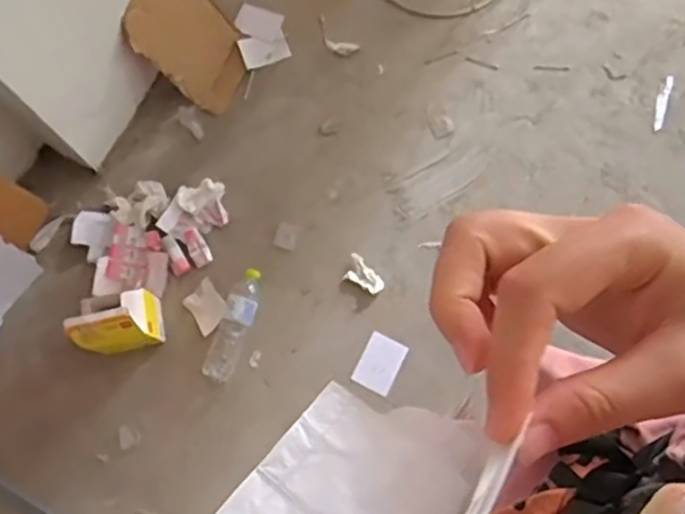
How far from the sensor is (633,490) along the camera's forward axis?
0.403 metres

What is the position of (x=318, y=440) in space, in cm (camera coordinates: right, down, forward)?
(-0.8, 5.9, 22.3)

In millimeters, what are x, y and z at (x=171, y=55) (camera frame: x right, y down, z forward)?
(-383, -452, 1529)

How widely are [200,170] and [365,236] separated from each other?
41.9 cm

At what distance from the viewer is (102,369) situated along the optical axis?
1.474 metres

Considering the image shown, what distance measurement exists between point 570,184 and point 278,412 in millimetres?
846

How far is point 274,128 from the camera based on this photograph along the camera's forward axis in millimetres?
1623

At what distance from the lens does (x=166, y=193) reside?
5.124 ft

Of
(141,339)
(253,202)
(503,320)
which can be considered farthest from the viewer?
(253,202)

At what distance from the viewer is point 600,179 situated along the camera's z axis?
161.0 centimetres

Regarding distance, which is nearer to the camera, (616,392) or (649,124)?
(616,392)

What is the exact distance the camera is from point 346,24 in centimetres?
177.6

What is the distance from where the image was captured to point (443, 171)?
5.363 ft

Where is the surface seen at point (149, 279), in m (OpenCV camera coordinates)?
(-0.424, 0.050, 1.498)

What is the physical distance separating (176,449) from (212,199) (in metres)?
0.550

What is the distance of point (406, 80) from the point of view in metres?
1.631

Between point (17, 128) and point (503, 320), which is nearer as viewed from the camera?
point (503, 320)

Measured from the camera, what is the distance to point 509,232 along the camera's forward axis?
22.5 cm

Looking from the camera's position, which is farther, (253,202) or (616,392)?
(253,202)

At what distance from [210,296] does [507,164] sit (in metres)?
0.756

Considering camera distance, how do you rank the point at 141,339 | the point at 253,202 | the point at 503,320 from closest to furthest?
the point at 503,320 → the point at 141,339 → the point at 253,202

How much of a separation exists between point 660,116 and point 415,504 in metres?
1.645

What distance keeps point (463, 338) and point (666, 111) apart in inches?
64.05
